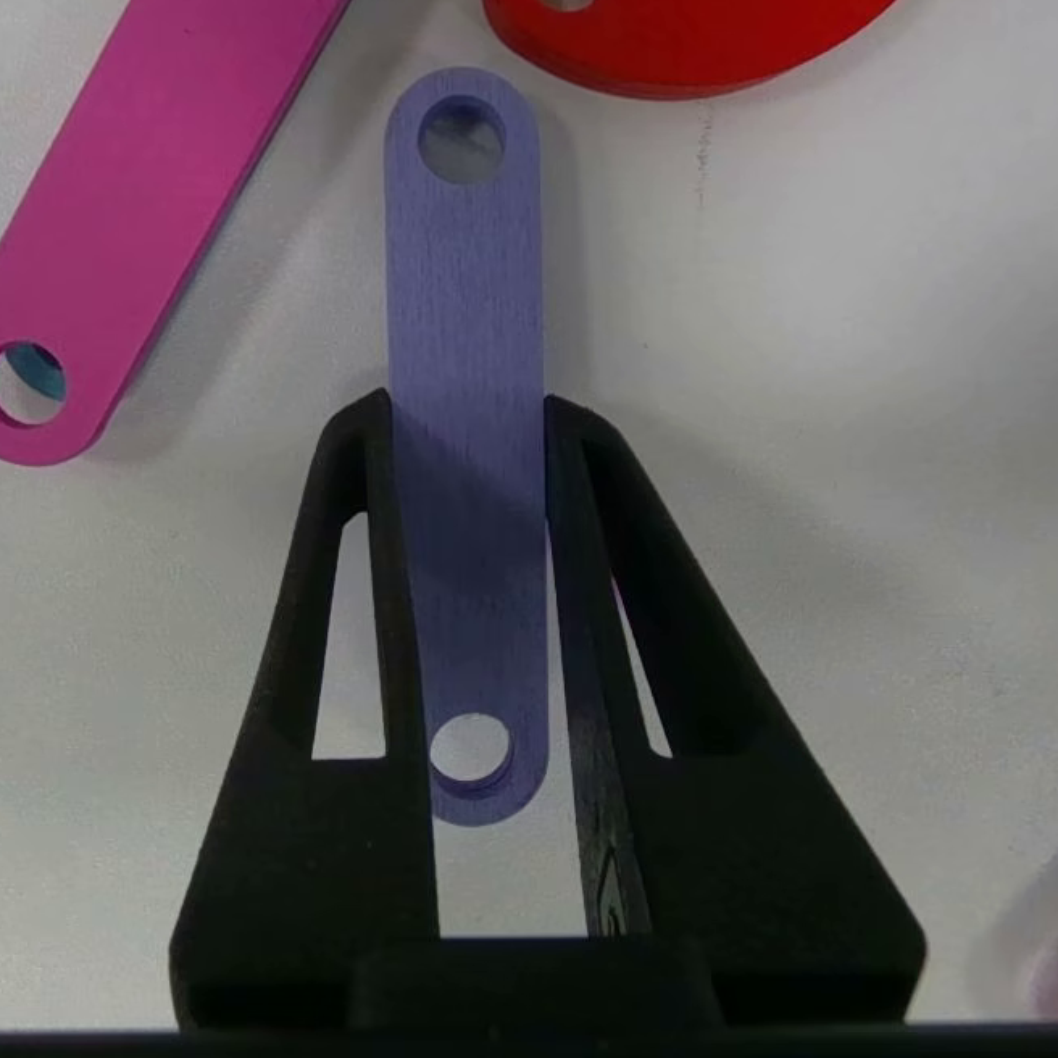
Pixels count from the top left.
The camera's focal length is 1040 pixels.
> Explaining to a person looking back at the camera: is the pink strip at (160, 171) on their left or right relative to the purple strip at (465, 381)?
1: right
2: left
1
> Seen from the camera, does reaching the purple strip at (465, 381) from its right put the hand between the pink strip at (160, 171) and the purple strip at (465, 381)?
1: yes
2: no
2
